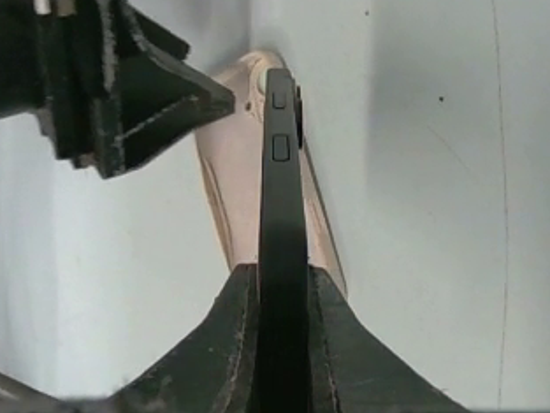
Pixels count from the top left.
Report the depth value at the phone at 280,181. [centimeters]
~14.5 centimetres

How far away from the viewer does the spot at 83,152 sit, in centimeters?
~33.2 centimetres

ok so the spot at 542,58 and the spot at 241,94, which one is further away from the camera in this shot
The spot at 241,94

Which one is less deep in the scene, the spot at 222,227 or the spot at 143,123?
The spot at 143,123

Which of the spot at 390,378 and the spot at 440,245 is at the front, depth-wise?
The spot at 390,378

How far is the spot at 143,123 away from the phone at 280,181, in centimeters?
~21.3 centimetres

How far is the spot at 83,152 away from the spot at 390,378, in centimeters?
~27.3 centimetres

